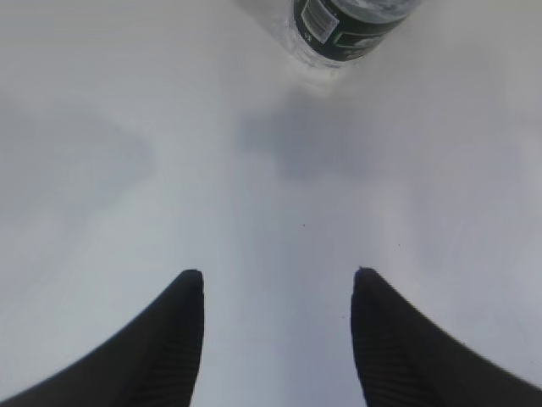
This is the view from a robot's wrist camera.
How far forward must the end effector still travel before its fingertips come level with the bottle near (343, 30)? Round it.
5 inches
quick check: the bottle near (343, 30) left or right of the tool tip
right
